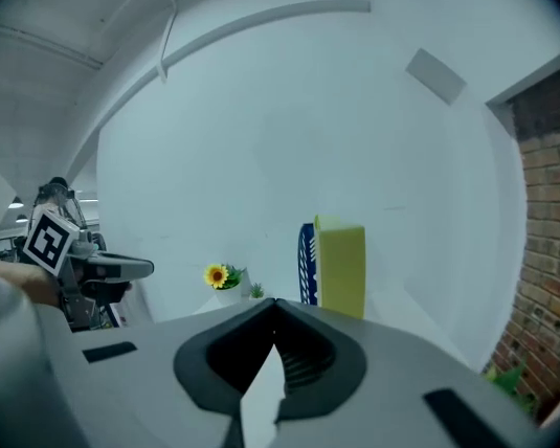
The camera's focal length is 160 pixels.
Under 110cm from the camera, pixel column 242, row 210? True or false? True.
Is pixel column 192, row 239 further away from the camera than pixel column 352, row 270? True or false? True.
Report the point-to-point distance between pixel column 321, row 85 and pixel column 352, row 270. Measure in centimeters. Digits only. 67.8
I want the one farther from the camera, pixel column 321, row 85 or pixel column 200, row 246. pixel column 200, row 246
whats closer to the camera pixel column 216, row 158 or pixel column 362, row 205 pixel column 362, row 205
